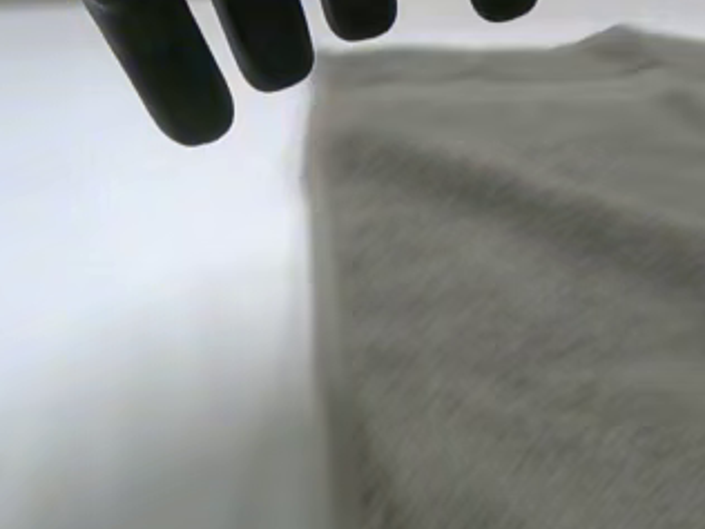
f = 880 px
* **depth at the spot at pixel (76, 320) (m):** 0.303
* **the spot at pixel (18, 306) / the spot at pixel (76, 320) distance (m):** 0.023
* **the spot at pixel (65, 318) vs the spot at pixel (32, 90) nearer:** spot at pixel (65, 318)
* **depth order the spot at pixel (679, 32) vs the spot at pixel (244, 237) - farther:** spot at pixel (679, 32)
* **the spot at pixel (619, 121) depth (m):** 0.434
